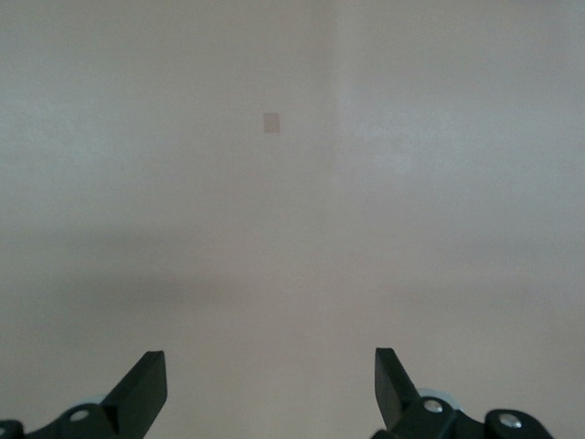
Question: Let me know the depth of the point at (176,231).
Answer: 55.1 centimeters.

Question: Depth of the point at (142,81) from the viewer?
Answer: 51.9 centimeters.

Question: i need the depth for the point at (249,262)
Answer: 56.6 centimeters.

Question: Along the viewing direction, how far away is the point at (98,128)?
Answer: 52.3 centimeters.

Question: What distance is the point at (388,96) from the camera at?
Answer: 54.9 centimeters.

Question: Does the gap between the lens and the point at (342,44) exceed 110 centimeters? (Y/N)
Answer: N.

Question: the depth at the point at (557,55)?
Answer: 56.0 centimeters.

